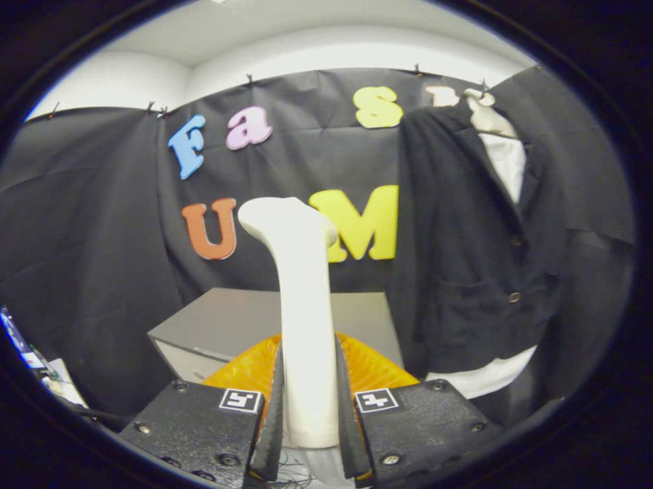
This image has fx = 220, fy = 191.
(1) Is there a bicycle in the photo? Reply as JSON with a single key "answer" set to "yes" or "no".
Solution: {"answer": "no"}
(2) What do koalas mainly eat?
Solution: Koalas mainly eat eucalyptus leaves.
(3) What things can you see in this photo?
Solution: I can see a white bone-shaped object held in a gripper, colourful letters on a black curtain, a grey box-like cabinet and a dark jacket with something white under it.
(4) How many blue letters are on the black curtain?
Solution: There is one blue letter on the curtain.
(5) what depth is the black buttoned jacket at (x=472, y=258) at
Answer in a sentence.
Solution: Its depth is about 308 mm.
